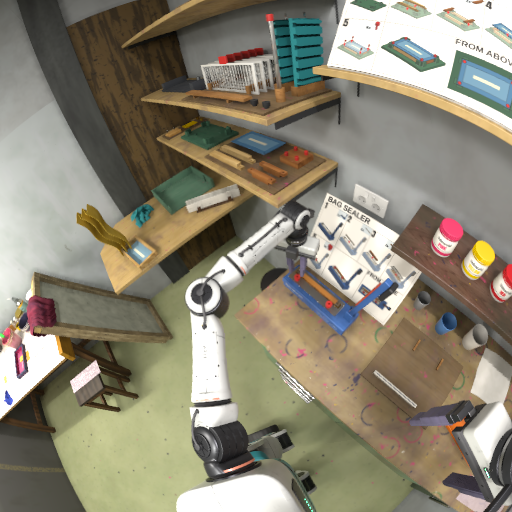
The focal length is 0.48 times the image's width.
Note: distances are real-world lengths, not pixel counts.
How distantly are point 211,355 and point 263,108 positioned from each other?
0.601 meters

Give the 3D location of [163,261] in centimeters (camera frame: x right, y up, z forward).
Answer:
(-75.5, -4.5, 190.3)

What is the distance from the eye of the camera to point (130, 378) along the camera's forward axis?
1627 millimetres

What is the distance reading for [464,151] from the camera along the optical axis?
0.435m

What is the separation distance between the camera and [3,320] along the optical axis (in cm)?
106.0

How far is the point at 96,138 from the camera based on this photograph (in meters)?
1.044

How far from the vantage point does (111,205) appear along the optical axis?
4.486 feet

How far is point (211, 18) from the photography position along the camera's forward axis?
720mm

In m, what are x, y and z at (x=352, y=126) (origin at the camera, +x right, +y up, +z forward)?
(0.320, 0.429, 0.690)

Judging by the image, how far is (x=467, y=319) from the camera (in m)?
0.694

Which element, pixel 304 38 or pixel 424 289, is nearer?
pixel 304 38

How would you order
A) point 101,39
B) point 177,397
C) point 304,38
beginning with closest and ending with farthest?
point 304,38
point 101,39
point 177,397

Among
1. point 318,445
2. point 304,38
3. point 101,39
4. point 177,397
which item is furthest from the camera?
point 177,397

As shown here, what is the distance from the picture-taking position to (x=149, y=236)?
4.234 feet

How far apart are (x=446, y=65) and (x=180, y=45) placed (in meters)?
1.401

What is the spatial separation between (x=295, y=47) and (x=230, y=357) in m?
1.775

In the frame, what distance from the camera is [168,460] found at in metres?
1.216

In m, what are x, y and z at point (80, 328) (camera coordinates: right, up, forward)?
(-1.033, -0.427, 1.140)

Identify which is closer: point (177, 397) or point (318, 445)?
point (318, 445)

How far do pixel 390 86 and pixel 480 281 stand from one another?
537mm

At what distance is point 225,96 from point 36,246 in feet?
4.689

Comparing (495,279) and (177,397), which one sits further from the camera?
(177,397)

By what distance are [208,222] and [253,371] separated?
105.5 centimetres
